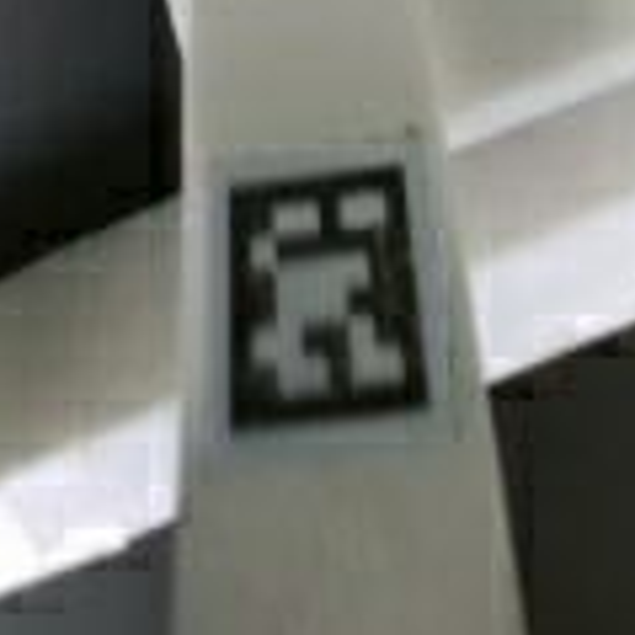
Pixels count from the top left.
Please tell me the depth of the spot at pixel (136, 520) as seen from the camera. Around 16.9 centimeters.
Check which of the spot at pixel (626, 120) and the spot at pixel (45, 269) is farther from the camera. The spot at pixel (45, 269).
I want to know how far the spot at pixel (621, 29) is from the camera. Around 14.0 centimeters.
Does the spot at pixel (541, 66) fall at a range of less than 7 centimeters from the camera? No.
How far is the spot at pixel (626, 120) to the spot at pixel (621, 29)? Around 0.9 centimeters.
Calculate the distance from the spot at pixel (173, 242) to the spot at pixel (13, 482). Around 4.0 centimeters.
